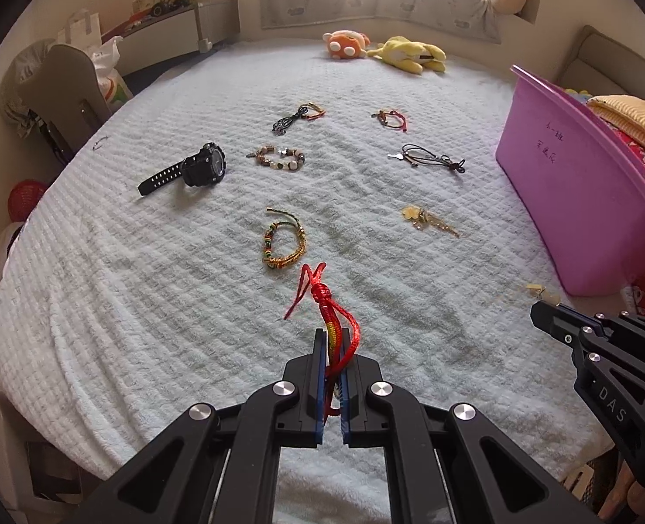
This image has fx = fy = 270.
[request] Please compute the straight-line distance between pixel (443, 290) and the white blanket seen at (157, 327). (in millimeters) Leave out the unit.
[reply] 277
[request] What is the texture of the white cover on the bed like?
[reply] It has a quilted, slightly wrinkled texture.
[request] Check if pixel (469, 327) is closer to camera than pixel (305, 57).
[reply] Yes
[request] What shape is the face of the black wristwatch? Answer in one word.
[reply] Round
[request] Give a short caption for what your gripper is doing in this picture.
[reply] Gripper holding a red cord bracelet
